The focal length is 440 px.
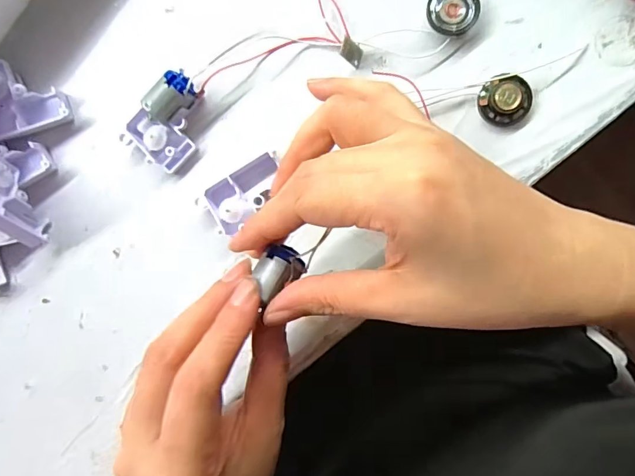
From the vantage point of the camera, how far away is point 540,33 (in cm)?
22.6

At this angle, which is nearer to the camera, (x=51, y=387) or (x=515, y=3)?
(x=515, y=3)

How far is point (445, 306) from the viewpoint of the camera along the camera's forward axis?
0.161m

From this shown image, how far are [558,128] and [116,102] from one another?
243mm

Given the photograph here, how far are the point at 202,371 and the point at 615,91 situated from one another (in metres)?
0.237

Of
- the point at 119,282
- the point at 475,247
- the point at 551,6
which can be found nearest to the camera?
the point at 475,247

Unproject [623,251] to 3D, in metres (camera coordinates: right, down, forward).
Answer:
(0.119, 0.005, 0.170)

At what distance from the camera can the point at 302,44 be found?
241 millimetres

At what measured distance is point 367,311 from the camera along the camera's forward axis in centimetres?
17.1

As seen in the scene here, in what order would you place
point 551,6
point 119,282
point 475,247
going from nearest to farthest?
point 475,247 < point 551,6 < point 119,282

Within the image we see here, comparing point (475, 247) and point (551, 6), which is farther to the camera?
point (551, 6)

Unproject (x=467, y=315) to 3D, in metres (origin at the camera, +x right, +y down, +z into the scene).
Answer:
(0.055, 0.028, 0.160)

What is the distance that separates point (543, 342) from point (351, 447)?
0.556 ft

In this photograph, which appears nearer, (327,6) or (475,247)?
(475,247)

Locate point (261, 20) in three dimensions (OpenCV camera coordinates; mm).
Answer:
(-31, -120, 243)

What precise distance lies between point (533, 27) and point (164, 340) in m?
0.232

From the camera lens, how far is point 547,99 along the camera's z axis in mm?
227

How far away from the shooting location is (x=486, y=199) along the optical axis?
151 millimetres

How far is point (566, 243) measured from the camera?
0.528 ft

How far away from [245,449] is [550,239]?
15.0 centimetres

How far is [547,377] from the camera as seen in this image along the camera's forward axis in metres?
0.331

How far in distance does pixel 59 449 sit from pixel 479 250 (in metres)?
0.282

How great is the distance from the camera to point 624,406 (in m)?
0.195
